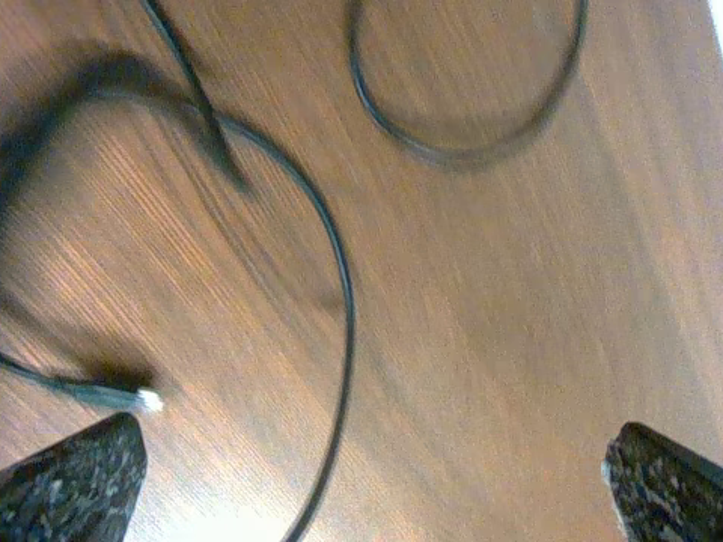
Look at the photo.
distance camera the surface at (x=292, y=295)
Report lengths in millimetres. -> I'd estimate 297 millimetres.
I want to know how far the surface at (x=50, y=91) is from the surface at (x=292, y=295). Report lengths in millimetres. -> Roughly 159 millimetres in a straight line.
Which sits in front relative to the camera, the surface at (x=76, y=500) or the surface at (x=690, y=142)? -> The surface at (x=76, y=500), I think.
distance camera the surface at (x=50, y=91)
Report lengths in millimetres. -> Roughly 242 millimetres from the viewpoint.
